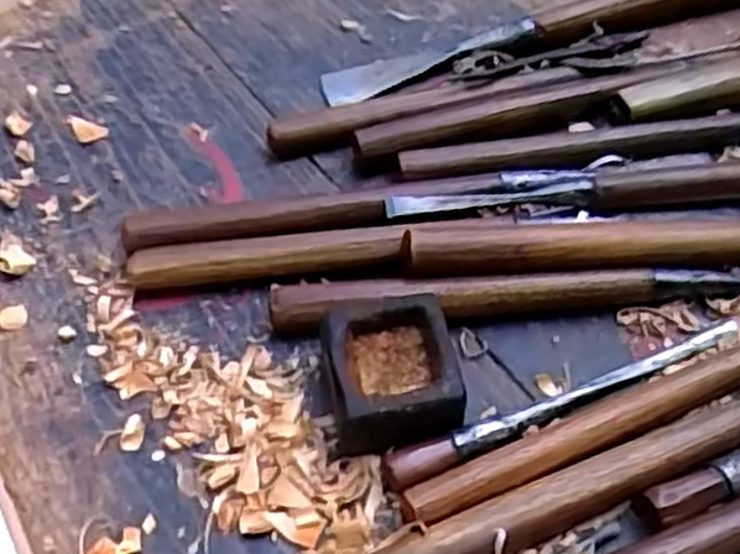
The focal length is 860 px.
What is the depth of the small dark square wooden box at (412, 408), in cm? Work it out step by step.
Endpoints: (382, 300), (406, 446)
Actual size ≈ 5.3 cm
Apparent size = √((406 - 382)² + (446 - 300)²) = 148 px
Depth = focal length · actual size / apparent size = 860 · 5.3 / 148 = 30.8 cm
